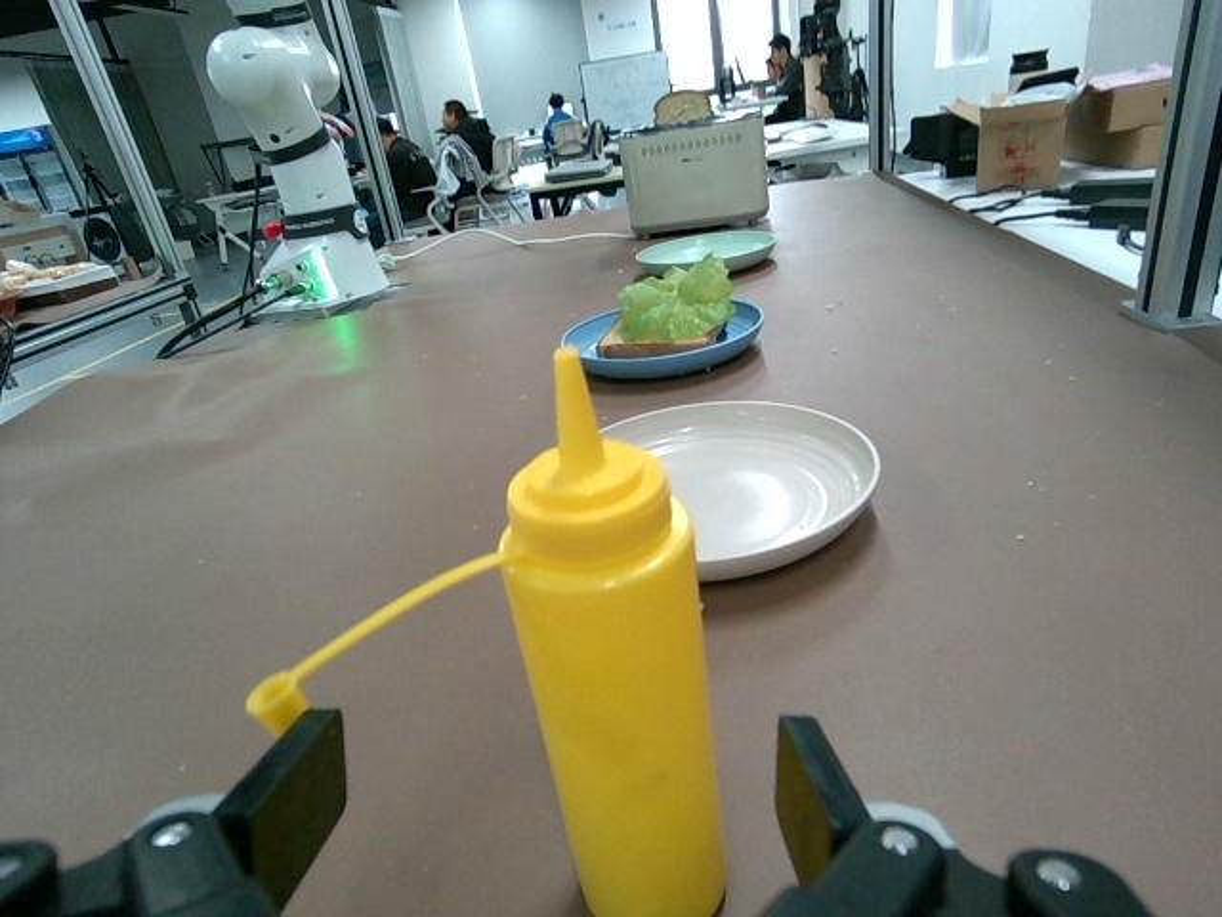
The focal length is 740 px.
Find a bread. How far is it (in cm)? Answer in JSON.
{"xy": [613, 348], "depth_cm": 70.7}
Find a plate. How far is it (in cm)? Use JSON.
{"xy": [774, 478], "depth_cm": 45.2}
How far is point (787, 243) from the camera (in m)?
1.117
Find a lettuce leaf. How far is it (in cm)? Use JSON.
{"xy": [684, 304], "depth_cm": 71.8}
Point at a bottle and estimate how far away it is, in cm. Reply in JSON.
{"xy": [596, 543], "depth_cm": 15.9}
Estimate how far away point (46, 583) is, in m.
0.486
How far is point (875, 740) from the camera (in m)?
0.275
